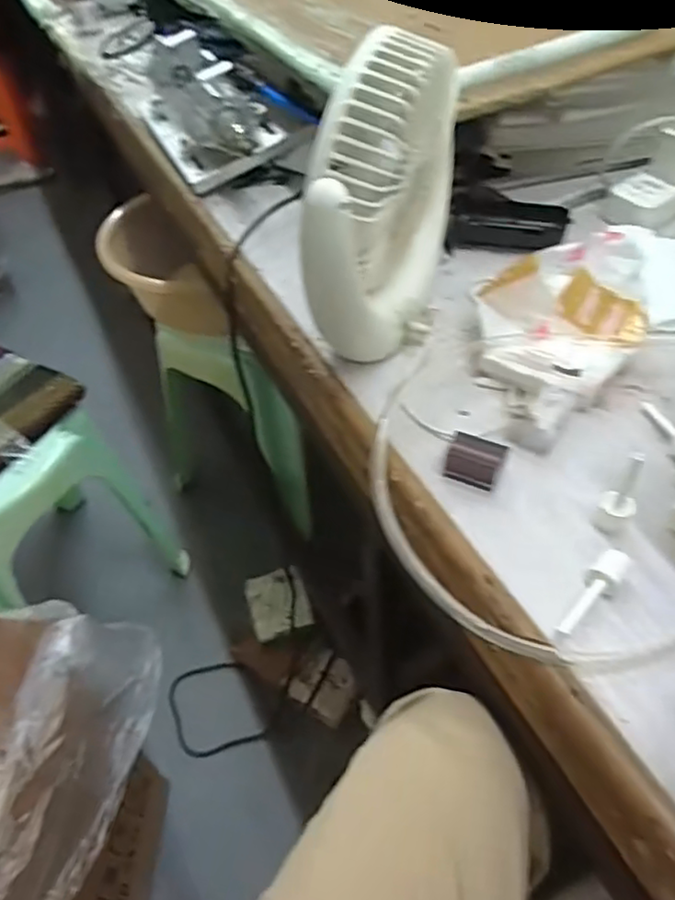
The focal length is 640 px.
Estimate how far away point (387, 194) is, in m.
0.436
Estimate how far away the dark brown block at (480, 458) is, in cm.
43.0
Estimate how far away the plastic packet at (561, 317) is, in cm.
49.2
